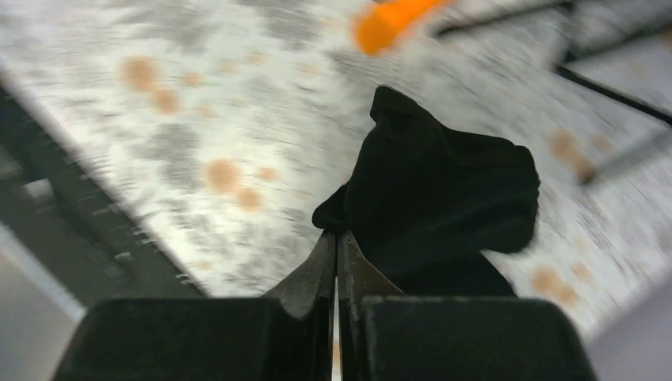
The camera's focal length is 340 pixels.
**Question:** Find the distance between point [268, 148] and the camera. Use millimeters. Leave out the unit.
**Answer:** 412

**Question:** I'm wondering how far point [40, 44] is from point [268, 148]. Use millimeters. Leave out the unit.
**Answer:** 273

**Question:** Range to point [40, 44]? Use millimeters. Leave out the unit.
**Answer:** 377

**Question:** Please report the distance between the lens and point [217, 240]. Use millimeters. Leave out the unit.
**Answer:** 418

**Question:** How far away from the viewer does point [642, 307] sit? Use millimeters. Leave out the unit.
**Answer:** 471

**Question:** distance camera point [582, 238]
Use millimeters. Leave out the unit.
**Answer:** 461

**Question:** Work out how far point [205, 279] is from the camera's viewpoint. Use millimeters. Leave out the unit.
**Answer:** 421

